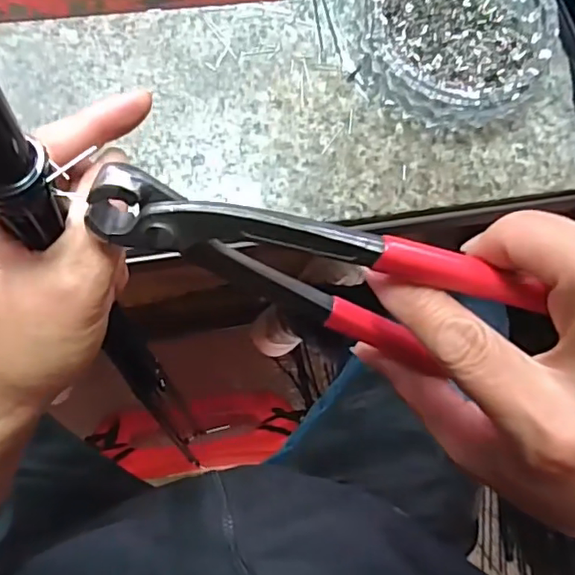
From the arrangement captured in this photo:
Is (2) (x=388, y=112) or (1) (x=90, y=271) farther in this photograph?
(2) (x=388, y=112)

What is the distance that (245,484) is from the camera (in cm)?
41.0

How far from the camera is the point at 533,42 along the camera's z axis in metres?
0.381

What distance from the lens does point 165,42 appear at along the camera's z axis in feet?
1.193

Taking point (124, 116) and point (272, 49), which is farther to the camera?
point (272, 49)

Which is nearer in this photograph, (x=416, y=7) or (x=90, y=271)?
(x=90, y=271)

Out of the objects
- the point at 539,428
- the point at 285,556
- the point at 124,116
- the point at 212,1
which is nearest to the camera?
the point at 539,428

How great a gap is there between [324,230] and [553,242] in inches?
2.46

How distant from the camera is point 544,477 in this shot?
18.0 cm

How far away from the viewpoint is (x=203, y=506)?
390mm

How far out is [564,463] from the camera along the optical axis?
0.172 m

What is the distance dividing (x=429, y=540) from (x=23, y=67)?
38.4cm

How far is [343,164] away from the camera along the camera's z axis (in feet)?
1.218

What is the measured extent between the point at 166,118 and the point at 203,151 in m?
0.032

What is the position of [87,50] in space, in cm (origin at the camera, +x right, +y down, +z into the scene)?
(-13.0, -15.2, 35.4)

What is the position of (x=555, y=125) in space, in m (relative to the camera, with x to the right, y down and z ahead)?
(0.175, -0.107, 0.404)

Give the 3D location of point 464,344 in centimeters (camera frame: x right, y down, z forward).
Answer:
(5.3, 1.8, 18.0)

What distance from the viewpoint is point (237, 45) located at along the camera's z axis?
1.221 ft

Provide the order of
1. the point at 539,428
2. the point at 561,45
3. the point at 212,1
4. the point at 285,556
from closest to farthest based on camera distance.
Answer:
the point at 539,428 → the point at 285,556 → the point at 212,1 → the point at 561,45

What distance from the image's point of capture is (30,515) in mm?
419

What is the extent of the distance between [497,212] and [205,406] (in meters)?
0.668

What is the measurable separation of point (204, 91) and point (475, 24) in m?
0.181

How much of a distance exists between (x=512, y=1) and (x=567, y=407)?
32.3 centimetres
